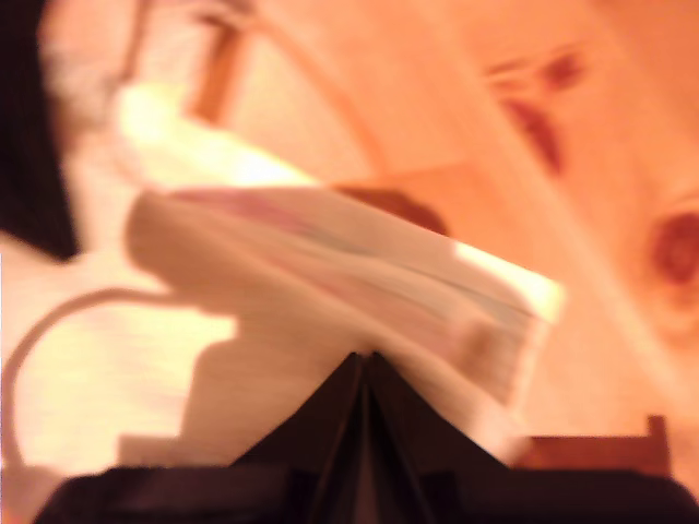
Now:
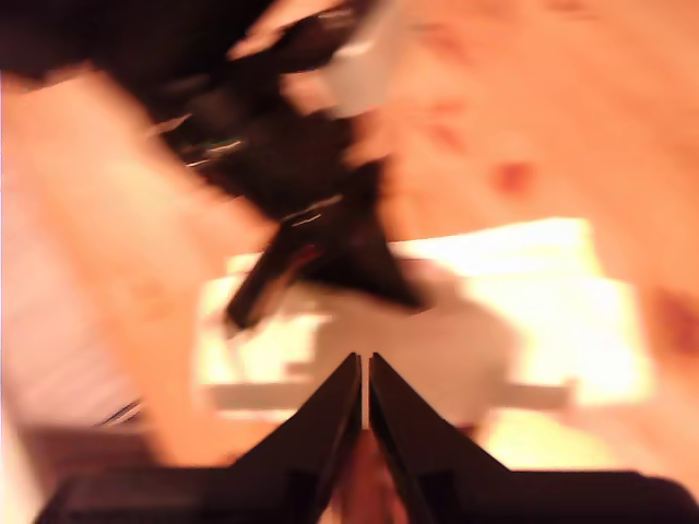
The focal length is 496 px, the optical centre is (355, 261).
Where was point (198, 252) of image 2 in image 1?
out of view
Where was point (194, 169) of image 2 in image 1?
out of view
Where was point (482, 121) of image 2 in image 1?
[641, 102]
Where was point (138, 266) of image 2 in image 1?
out of view
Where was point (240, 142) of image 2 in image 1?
out of view
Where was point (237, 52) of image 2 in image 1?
moved
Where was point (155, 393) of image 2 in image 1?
out of view
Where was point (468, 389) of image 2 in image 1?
out of view
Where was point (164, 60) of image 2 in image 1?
out of view
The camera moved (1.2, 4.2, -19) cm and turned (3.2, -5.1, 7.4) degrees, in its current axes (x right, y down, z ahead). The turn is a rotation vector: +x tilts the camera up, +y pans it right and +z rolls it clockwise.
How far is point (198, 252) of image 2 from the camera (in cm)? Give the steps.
In image 1: out of view, so can't triangulate
Depth: about 35.3 cm
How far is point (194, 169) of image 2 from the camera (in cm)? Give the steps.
In image 1: out of view, so can't triangulate
Depth: about 21.6 cm
